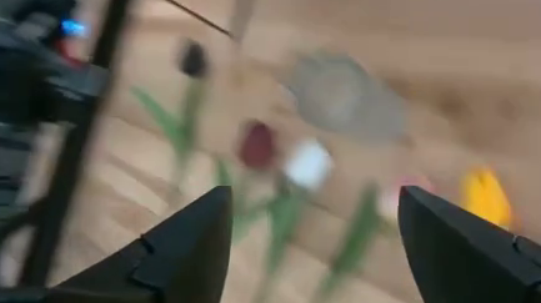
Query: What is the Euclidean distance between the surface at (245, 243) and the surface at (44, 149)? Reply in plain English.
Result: Best guess: 50.9 cm.
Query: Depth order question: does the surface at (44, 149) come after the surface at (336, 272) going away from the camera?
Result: Yes.
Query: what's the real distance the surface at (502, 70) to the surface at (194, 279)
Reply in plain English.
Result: I get 30.3 cm.
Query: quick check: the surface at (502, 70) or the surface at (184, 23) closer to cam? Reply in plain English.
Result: The surface at (502, 70) is closest.
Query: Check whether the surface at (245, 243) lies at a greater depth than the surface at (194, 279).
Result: Yes.
